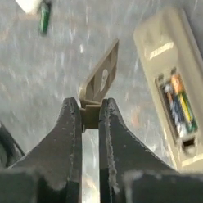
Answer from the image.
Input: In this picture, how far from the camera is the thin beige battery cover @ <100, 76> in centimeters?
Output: 15.9
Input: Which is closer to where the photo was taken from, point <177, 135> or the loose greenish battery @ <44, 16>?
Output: point <177, 135>
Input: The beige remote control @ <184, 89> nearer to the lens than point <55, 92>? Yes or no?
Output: yes
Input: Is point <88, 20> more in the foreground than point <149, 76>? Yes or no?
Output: no
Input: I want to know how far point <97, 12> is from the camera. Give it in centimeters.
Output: 36.8
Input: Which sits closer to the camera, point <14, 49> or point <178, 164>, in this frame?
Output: point <178, 164>
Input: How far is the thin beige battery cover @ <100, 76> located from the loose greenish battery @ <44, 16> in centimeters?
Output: 29.2
